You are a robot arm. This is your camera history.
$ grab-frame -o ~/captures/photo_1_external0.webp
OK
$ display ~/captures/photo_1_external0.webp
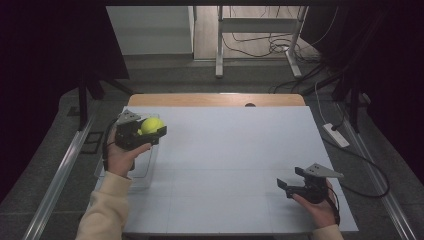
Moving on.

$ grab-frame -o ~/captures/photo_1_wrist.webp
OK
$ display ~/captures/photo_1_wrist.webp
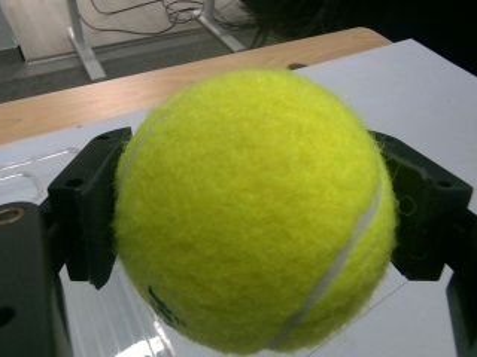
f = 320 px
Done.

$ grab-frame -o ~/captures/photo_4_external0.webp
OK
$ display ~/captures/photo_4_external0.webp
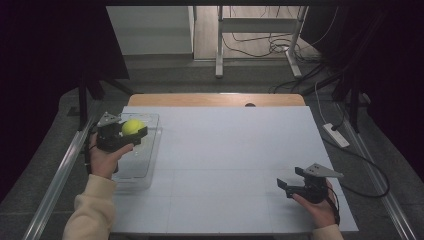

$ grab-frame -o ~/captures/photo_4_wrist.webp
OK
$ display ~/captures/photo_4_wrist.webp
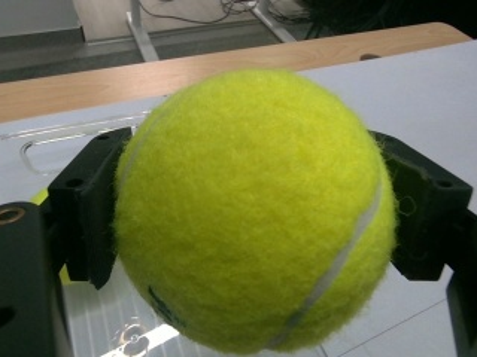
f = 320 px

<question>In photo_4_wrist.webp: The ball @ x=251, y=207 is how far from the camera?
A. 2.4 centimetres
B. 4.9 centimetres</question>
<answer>B</answer>
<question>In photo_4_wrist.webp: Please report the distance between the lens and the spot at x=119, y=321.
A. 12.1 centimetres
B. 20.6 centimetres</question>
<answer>B</answer>
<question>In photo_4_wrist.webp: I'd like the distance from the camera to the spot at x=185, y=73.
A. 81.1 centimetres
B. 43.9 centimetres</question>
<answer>B</answer>
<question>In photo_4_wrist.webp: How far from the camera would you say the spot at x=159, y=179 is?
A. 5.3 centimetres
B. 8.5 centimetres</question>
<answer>A</answer>
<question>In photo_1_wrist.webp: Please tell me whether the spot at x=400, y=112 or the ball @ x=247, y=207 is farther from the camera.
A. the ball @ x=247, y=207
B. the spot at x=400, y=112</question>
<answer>B</answer>
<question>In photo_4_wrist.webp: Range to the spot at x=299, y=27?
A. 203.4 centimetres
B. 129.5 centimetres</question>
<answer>A</answer>
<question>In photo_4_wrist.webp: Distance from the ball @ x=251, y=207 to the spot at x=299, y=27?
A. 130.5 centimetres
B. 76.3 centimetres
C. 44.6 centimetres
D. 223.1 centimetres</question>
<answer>D</answer>
